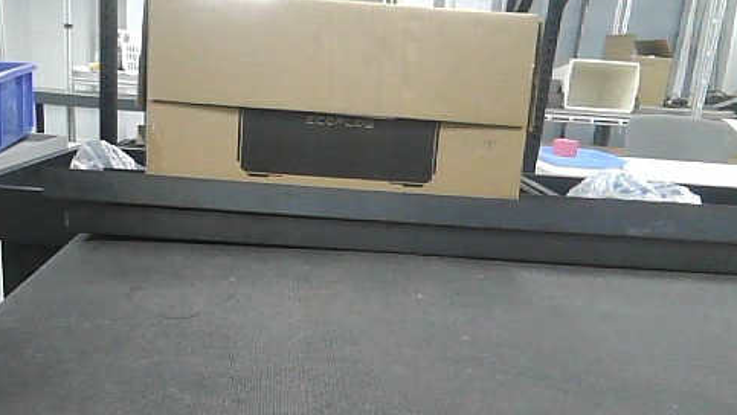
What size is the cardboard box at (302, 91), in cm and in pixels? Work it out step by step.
Physical size ≈ 46.5 cm
Endpoints: (145, 80), (528, 108)
Size in pixels = sqrt((528 - 145)^2 + (108 - 80)^2) = 384 px
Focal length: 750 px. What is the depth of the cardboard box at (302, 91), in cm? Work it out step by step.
Distance from the camera = focal length * physical size / size in pixels = 750 * 46.5 / 384 = 90.8 cm
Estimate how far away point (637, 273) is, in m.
0.896
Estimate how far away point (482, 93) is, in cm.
91.2
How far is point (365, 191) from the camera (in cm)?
89.5
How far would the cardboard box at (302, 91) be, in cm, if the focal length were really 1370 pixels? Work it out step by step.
Distance from the camera = focal length * physical size / size in pixels = 1370 * 46.5 / 384 = 165.9 cm
